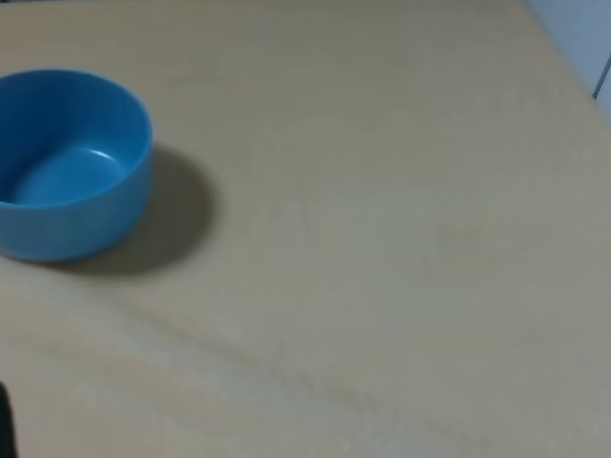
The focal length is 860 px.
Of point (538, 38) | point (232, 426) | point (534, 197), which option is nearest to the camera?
point (232, 426)

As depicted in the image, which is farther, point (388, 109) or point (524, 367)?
point (388, 109)

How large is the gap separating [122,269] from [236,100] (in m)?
0.16

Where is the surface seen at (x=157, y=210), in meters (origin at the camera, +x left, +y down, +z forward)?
(0.087, -0.011, 0.509)

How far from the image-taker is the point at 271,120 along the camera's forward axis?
1.874 ft

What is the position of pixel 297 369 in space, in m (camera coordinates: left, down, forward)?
(0.004, 0.073, 0.443)

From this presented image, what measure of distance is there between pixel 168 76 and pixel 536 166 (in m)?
0.26

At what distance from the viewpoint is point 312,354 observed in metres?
0.45

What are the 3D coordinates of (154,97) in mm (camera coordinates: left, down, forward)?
(101, -88, 576)

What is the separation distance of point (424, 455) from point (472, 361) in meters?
0.06

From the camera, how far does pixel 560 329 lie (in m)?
0.47

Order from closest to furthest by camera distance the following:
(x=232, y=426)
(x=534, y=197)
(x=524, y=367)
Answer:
(x=232, y=426) < (x=524, y=367) < (x=534, y=197)

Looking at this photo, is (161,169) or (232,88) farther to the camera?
(232,88)

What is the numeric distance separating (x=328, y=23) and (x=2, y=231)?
30.9 centimetres

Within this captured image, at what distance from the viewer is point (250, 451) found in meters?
0.41

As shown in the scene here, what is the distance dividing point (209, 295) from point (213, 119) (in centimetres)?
14.6

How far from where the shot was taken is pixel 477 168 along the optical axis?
55.6 cm

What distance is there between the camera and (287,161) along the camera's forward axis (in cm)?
54.6

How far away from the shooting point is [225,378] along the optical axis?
1.431 feet

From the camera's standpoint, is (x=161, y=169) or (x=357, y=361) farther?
(x=161, y=169)

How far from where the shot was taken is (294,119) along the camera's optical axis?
0.57 meters

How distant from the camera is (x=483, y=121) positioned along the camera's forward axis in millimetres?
588

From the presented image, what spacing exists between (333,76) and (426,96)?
0.220 feet
